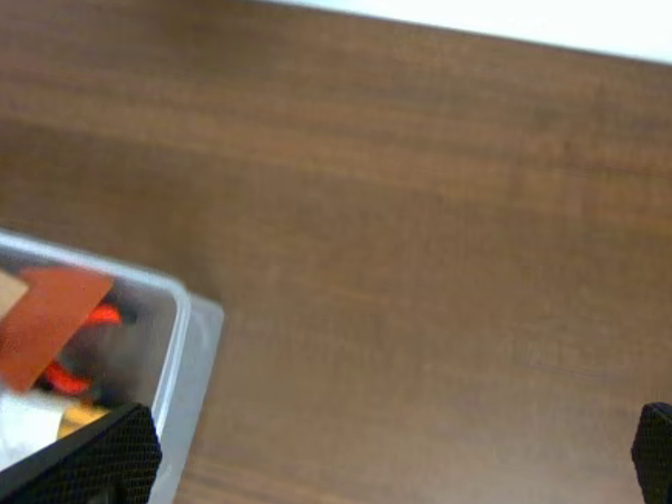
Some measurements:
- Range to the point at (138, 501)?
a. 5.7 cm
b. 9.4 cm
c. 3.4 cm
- b
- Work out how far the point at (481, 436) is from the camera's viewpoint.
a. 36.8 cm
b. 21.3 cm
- a
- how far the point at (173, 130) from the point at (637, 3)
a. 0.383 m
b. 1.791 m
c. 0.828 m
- a
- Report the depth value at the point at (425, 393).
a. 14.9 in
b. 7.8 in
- a
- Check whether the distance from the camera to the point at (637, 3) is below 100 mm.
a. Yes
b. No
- b
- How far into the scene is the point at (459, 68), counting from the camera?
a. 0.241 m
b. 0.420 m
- b
